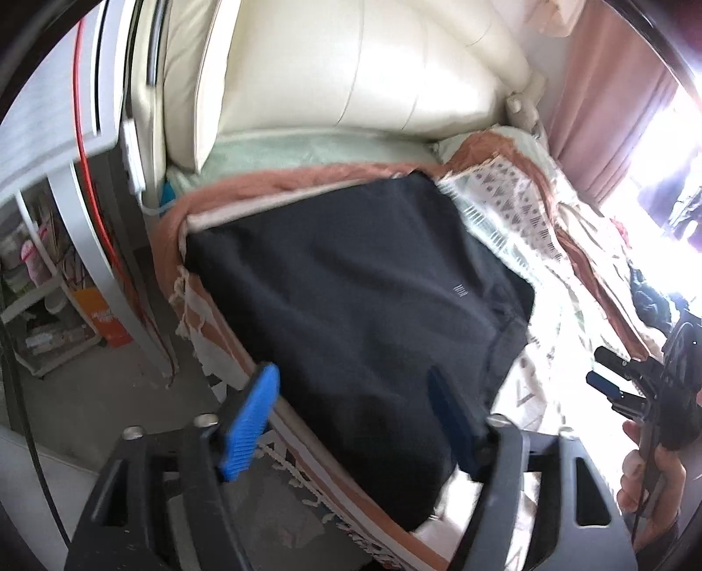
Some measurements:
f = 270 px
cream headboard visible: yes
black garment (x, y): (351, 308)
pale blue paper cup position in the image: no pale blue paper cup in view
